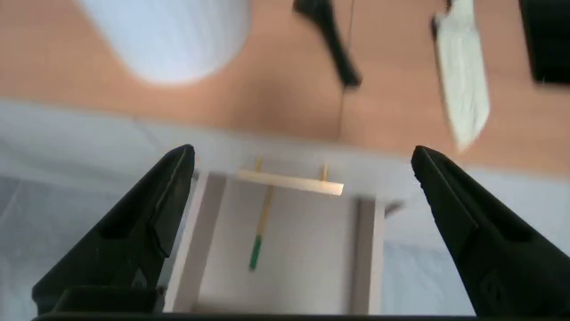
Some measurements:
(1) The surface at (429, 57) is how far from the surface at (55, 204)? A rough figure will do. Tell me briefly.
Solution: I'd say 49 in.
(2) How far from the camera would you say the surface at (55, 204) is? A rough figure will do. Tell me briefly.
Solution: Approximately 41 in.
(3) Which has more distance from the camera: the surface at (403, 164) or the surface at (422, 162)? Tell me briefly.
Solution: The surface at (403, 164) is the farther one.
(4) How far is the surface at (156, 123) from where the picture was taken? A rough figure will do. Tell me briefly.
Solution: Approximately 11 in.
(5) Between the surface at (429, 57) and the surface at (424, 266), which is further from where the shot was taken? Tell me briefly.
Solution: the surface at (424, 266)
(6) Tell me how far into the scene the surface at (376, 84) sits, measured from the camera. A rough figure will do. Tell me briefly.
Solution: It's roughly 12 in from the lens.
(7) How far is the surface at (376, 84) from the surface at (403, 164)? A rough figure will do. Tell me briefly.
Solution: Estimated: 3 in.
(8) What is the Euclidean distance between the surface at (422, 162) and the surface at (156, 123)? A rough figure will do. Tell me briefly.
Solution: ~10 in
